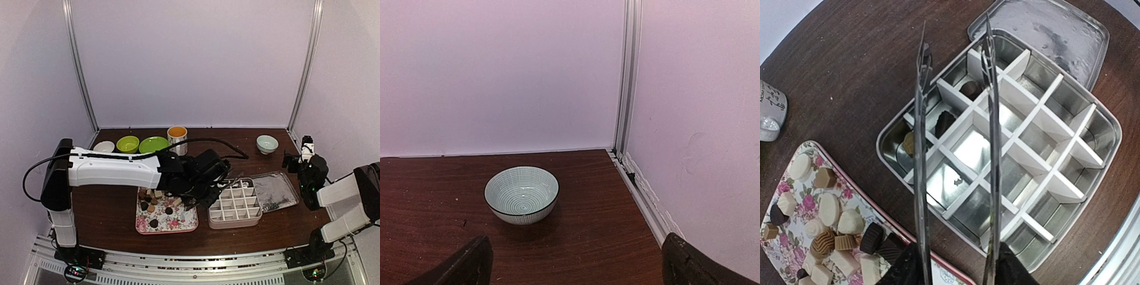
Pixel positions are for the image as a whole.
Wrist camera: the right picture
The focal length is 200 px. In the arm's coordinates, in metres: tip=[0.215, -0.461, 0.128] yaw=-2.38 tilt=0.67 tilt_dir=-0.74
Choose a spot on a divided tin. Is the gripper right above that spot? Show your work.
Divided tin: at (1100, 173)
Going straight down, the gripper lands at: (961, 231)
Offset right in the picture ≈ 0.133 m
Offset up in the picture ≈ 0.043 m
Picture right, in the arm's axes = (cos(yaw), sin(yaw)) = (cos(-2.38), sin(-2.38)) = (-0.724, -0.690)
Picture up, in the arm's axes = (-sin(yaw), cos(yaw)) = (0.690, -0.724)
Move = offset right × picture right + offset up × picture up = 0.133 × (-0.724, -0.690) + 0.043 × (0.690, -0.724) = (-0.067, -0.123) m
Goal = tip + move = (0.215, -0.461) + (-0.067, -0.123) = (0.148, -0.584) m
Length of the move = √((-0.067)² + (-0.123)²) = 0.140 m
Lined up (within 0.02 m)? 0.140 ≥ 0.02, so no
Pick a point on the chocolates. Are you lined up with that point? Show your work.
Chocolates: at (830, 209)
Going straight down, the gripper lands at: (961, 231)
Offset right in the picture ≈ -0.153 m
Offset up in the picture ≈ 0.006 m
Picture right, in the arm's axes = (cos(yaw), sin(yaw)) = (cos(-2.38), sin(-2.38)) = (-0.724, -0.690)
Picture up, in the arm's axes = (-sin(yaw), cos(yaw)) = (0.690, -0.724)
Move = offset right × picture right + offset up × picture up = -0.153 × (-0.724, -0.690) + 0.006 × (0.690, -0.724) = (0.115, 0.101) m
Goal = tip + move = (0.215, -0.461) + (0.115, 0.101) = (0.330, -0.360) m
Length of the move = √(0.115² + 0.101²) = 0.153 m
Lined up (within 0.02 m)? 0.153 ≥ 0.02, so no
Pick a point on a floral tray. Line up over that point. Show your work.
Floral tray: at (786, 189)
Going straight down, the gripper lands at: (961, 231)
Offset right in the picture ≈ -0.254 m
Offset up in the picture ≈ 0.022 m
Picture right, in the arm's axes = (cos(yaw), sin(yaw)) = (cos(-2.38), sin(-2.38)) = (-0.724, -0.690)
Picture up, in the arm's axes = (-sin(yaw), cos(yaw)) = (0.690, -0.724)
Move = offset right × picture right + offset up × picture up = -0.254 × (-0.724, -0.690) + 0.022 × (0.690, -0.724) = (0.199, 0.159) m
Goal = tip + move = (0.215, -0.461) + (0.199, 0.159) = (0.414, -0.302) m
Length of the move = √(0.199² + 0.159²) = 0.255 m
Already lined up (within 0.02 m)? 0.255 ≥ 0.02, so no
